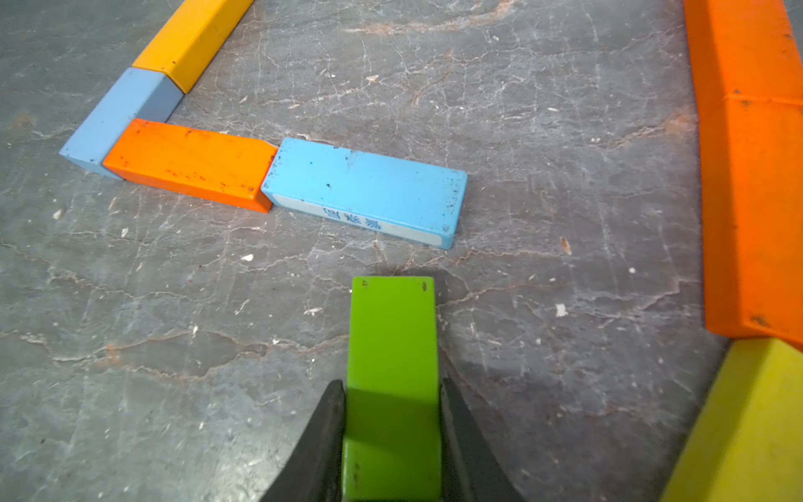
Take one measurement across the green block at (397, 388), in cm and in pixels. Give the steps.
Real size ≈ 2.9 cm
Opposite edges: (346, 388), (438, 388)
Size in the image = 438 - 346 = 92 px
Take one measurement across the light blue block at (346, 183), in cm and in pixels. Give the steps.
Real size ≈ 8.6 cm
Opposite edges: (272, 165), (459, 211)
Size in the image = sqrt((459 - 272)^2 + (211 - 165)^2) = 193 px
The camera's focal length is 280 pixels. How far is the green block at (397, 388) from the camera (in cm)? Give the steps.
Depth = focal length * real size / size in the image = 280 * 2.9 / 92 = 8.8 cm
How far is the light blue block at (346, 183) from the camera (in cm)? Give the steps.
Depth = focal length * real size / size in the image = 280 * 8.6 / 193 = 12.5 cm
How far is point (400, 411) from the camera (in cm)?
8.6
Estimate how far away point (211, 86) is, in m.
0.17
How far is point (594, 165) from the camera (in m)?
0.12
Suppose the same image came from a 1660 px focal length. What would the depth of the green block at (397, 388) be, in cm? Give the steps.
Depth = focal length * real size / size in the image = 1660 * 2.9 / 92 = 52.3 cm
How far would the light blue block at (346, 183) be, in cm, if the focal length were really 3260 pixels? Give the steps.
Depth = focal length * real size / size in the image = 3260 * 8.6 / 193 = 145.3 cm
